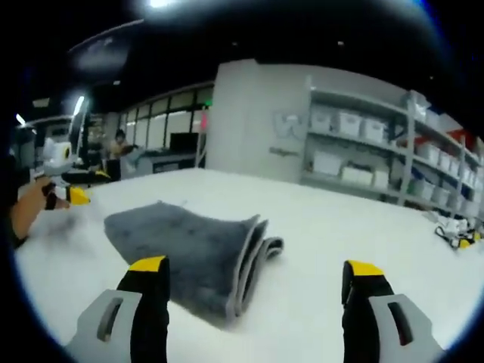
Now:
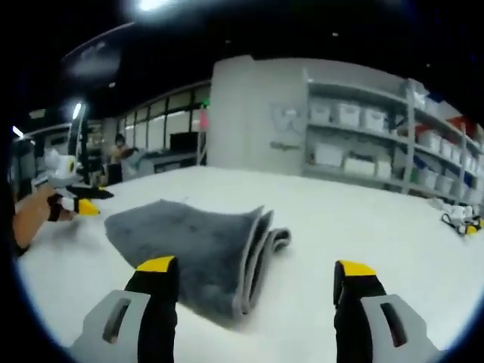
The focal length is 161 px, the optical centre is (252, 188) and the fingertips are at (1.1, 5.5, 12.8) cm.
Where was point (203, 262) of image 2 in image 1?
[199, 266]
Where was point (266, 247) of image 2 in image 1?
[260, 255]
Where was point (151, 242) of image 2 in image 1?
[149, 243]
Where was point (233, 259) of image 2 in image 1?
[228, 265]
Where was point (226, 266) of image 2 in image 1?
[221, 271]
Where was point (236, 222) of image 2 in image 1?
[232, 229]
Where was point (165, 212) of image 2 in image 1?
[163, 215]
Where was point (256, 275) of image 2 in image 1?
[249, 280]
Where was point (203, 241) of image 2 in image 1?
[200, 245]
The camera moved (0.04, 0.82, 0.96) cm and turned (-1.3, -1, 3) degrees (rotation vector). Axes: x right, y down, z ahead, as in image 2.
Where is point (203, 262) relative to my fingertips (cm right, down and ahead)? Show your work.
In image 1: (199, 266)
Lens distortion: too large to triangulate
Depth ≈ 16.1 cm
Right of the camera ≈ -5.4 cm
Down from the camera ≈ 8.3 cm
From the fingertips = (right, down, depth) - fingertips = (-5.4, 8.3, 16.1) - (1.1, 5.5, 12.8) = (-6.5, 2.8, 3.3) cm
Between the fingers? no
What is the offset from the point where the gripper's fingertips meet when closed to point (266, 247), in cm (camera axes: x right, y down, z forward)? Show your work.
In image 1: (260, 255)
Lens distortion: small
Without the rotation = (260, 255) rotated by (1.3, 1, -3) degrees = (266, 250)
Parallax in y = 250 - 247 = 3 px, too small to triangulate
Depth ≈ 19.5 cm
Right of the camera ≈ 1.8 cm
Down from the camera ≈ 7.5 cm
From the fingertips = (right, down, depth) - fingertips = (1.8, 7.5, 19.5) - (1.1, 5.5, 12.8) = (0.7, 2.0, 6.7) cm
Between the fingers? no
